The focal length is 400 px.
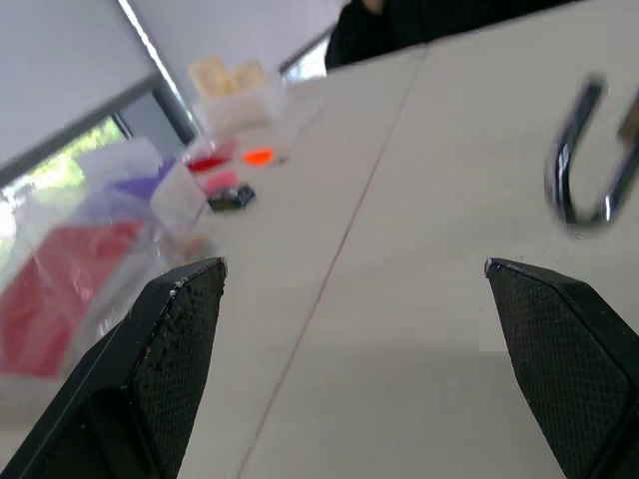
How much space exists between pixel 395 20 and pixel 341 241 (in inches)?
28.68

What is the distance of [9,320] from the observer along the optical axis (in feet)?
0.971

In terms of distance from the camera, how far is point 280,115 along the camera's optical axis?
0.610 meters

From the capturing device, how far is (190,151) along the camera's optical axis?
594mm

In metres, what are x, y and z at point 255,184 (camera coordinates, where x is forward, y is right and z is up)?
(0.451, -0.074, 0.065)

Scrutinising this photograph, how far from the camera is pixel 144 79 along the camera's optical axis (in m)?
0.779

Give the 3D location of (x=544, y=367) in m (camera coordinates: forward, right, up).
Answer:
(0.076, 0.044, -0.025)

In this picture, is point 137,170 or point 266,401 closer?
point 266,401

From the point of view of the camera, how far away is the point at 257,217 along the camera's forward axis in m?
0.390

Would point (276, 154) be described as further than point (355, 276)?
Yes

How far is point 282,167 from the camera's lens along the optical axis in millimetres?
464

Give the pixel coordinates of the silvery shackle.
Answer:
(561, 172)

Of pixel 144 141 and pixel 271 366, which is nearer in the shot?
pixel 271 366

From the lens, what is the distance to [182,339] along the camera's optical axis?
7.0cm

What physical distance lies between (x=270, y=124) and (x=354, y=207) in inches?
12.40

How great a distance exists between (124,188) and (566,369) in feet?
1.243

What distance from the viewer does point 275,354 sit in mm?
248

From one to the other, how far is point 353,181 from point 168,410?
1.081ft
